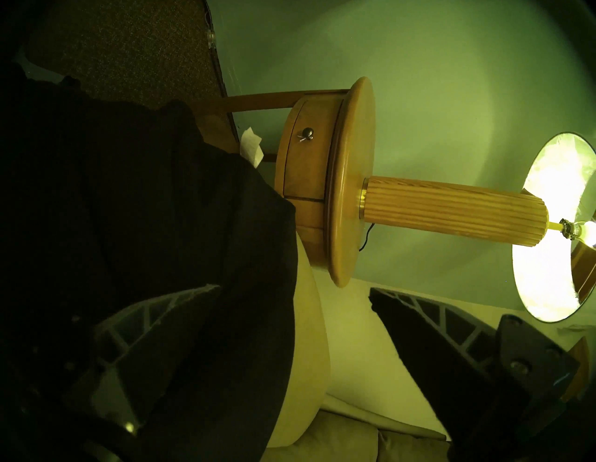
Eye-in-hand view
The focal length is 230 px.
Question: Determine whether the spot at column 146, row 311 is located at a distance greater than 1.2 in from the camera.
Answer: Yes.

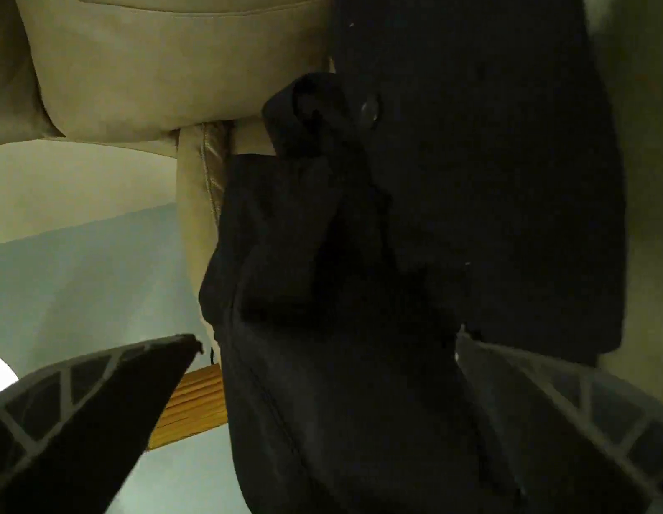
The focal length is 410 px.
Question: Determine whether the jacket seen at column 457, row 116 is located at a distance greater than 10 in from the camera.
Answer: No.

